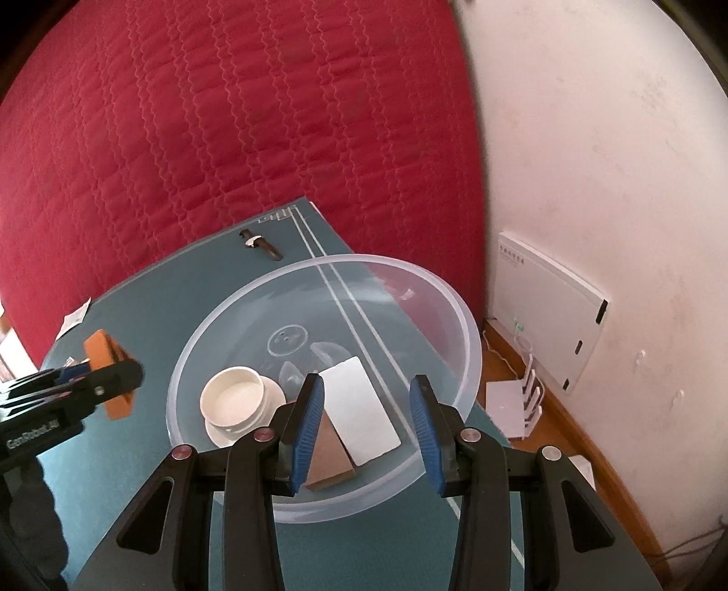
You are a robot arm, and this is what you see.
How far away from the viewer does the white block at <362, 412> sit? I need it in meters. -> Somewhere near 0.148 m.
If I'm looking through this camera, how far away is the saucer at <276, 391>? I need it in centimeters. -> Approximately 17.5 cm.
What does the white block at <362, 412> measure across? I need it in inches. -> It measures about 1.1 in.
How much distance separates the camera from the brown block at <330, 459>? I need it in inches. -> 5.3 in or so.
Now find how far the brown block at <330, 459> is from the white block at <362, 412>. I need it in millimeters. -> Looks like 32 mm.
